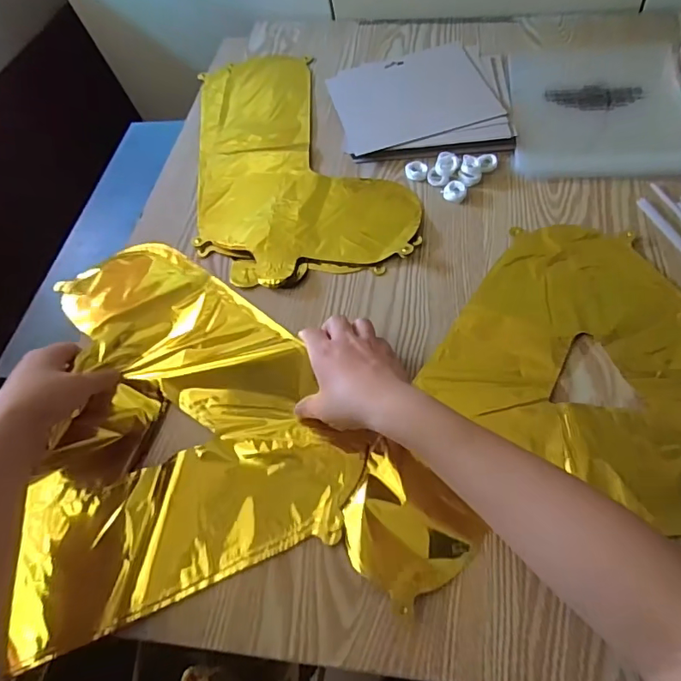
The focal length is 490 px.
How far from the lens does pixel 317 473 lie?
15.99 inches

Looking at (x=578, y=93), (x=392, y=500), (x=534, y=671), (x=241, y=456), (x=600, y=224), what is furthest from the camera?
(x=578, y=93)

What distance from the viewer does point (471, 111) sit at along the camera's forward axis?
0.57 m

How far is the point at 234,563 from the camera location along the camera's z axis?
39.0 centimetres

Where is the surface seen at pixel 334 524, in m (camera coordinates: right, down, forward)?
(-0.002, 0.137, 0.386)

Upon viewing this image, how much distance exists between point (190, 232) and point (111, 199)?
0.539 ft

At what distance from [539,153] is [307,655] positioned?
528mm

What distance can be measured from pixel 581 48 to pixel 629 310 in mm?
439

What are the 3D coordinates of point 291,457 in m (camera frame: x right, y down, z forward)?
(-0.039, 0.094, 0.418)

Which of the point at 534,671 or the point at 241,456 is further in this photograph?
the point at 241,456

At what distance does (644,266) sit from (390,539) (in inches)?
13.51

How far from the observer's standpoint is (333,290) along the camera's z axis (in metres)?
0.50

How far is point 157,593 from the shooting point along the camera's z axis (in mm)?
389

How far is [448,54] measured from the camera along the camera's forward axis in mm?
624

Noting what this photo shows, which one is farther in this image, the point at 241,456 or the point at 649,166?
the point at 649,166

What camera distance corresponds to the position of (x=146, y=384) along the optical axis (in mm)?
468

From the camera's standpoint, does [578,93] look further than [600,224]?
Yes

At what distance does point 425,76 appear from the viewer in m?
0.61

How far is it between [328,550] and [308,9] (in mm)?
847

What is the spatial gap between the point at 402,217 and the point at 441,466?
300 millimetres

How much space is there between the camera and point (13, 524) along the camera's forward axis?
14.52 inches

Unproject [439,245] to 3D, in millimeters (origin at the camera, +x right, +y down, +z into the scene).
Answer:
(105, -101, 500)

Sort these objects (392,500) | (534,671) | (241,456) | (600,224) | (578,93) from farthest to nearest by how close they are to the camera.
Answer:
(578,93) > (600,224) > (241,456) > (392,500) > (534,671)
